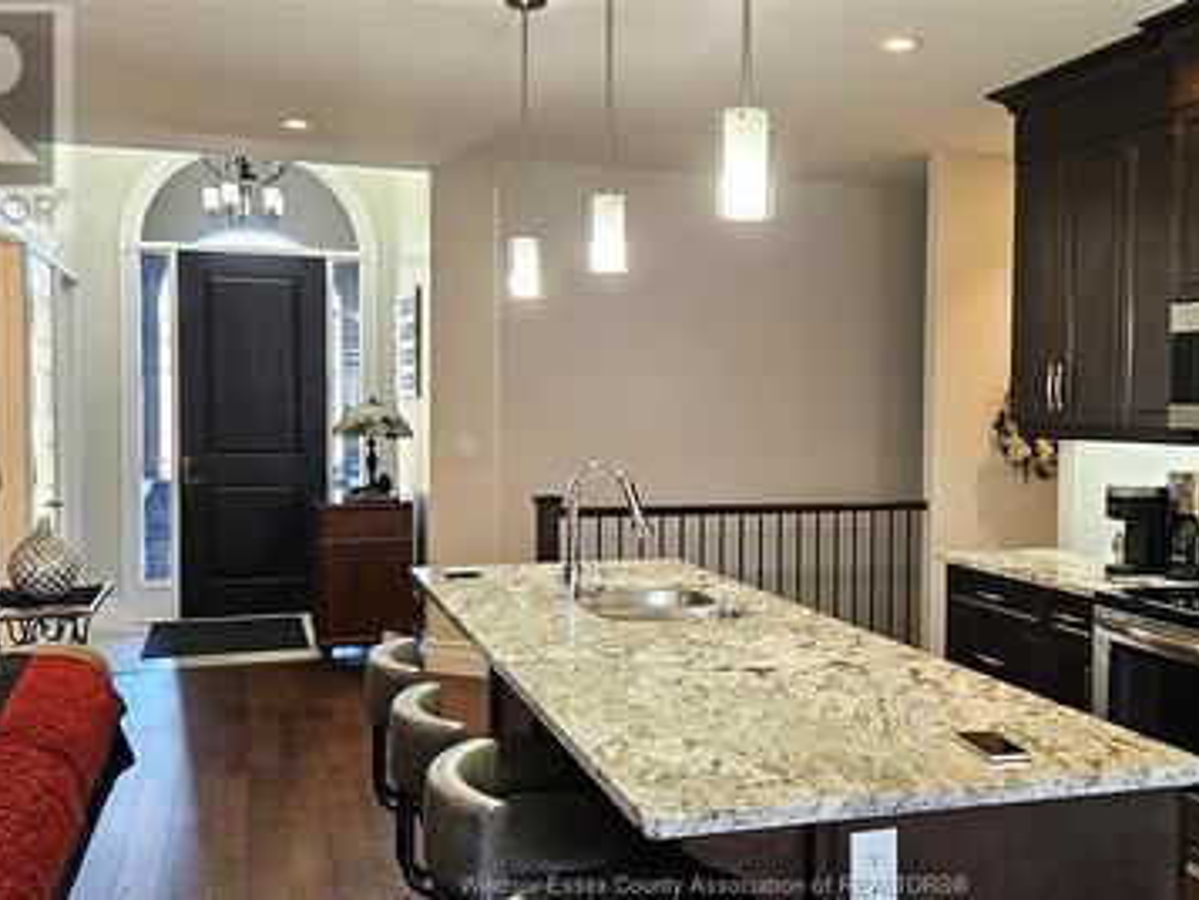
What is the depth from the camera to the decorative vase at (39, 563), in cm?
433.2
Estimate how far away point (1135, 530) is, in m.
4.039
